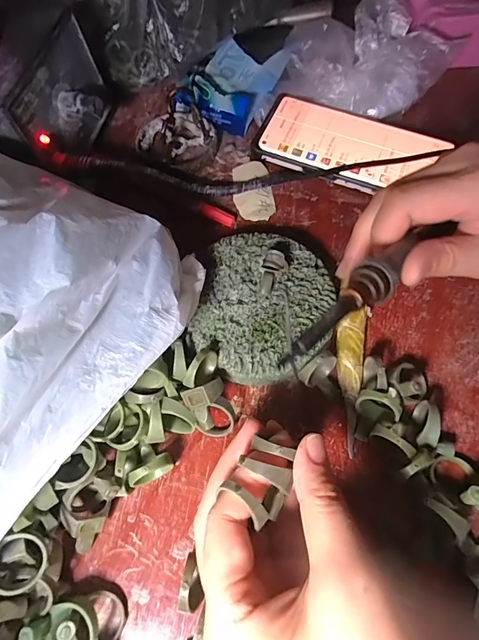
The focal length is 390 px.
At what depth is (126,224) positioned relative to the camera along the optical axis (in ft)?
0.68

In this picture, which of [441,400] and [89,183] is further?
[89,183]

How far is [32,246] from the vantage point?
0.17 metres

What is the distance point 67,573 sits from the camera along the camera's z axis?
205 mm

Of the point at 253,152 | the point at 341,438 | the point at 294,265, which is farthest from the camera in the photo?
the point at 253,152

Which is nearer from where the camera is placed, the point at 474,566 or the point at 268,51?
the point at 474,566

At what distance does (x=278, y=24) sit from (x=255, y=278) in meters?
0.30

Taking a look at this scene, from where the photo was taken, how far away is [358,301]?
0.597ft

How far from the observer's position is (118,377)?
182 millimetres

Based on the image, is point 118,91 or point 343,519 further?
point 118,91

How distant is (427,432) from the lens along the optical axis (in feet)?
0.71

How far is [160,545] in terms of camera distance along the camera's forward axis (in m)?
0.21

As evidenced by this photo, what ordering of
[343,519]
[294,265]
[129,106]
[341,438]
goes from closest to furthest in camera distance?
[343,519] → [341,438] → [294,265] → [129,106]

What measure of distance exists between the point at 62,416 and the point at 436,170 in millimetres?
227

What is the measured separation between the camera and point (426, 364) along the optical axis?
0.26m

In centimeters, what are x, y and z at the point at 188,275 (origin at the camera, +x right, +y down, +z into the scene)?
(-3.2, -2.8, 24.1)

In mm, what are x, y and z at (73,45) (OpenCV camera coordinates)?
(-121, -201, 285)

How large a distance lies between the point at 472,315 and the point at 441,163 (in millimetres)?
112

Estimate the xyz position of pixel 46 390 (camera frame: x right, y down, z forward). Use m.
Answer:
(-0.083, 0.030, 0.168)

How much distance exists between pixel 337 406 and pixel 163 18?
33.3cm

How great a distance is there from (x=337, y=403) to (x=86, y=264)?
0.16 meters

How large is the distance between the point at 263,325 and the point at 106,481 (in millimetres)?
122

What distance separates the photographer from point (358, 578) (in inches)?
5.37
